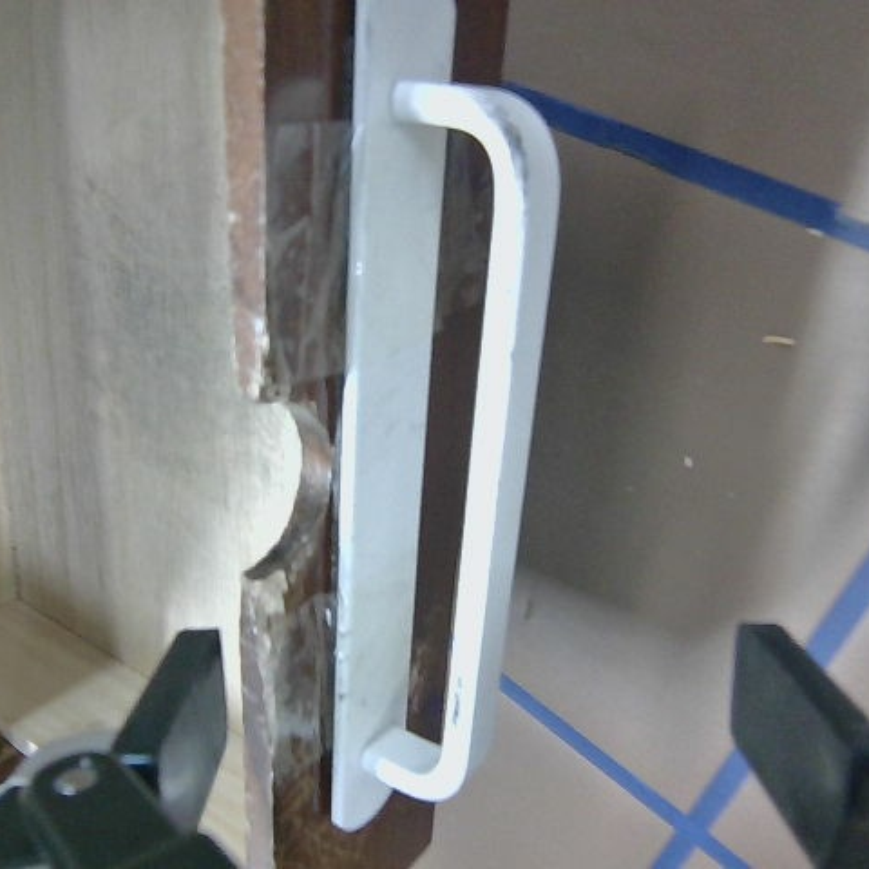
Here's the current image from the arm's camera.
[request] I need to center on the handle located at (419, 768). Shift left or right?
[reply] Left!
[request] Up or down, going by the wrist camera, to point the end effector at the handle located at (419, 768)?
[reply] Down.
[request] If the end effector travels 5 cm straight along where it's pointed, does it stop short of the handle located at (419, 768)?
[reply] no
